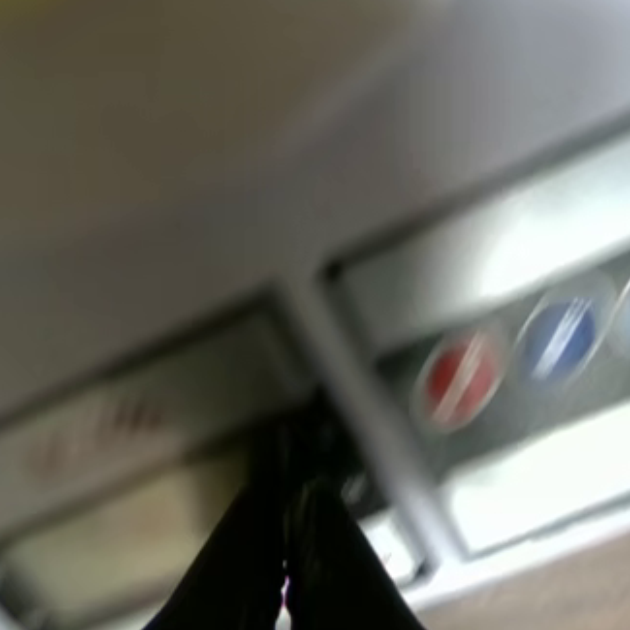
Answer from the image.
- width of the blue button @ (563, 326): 1.0 cm.
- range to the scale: 8.1 cm.
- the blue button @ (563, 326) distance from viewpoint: 8.3 cm.
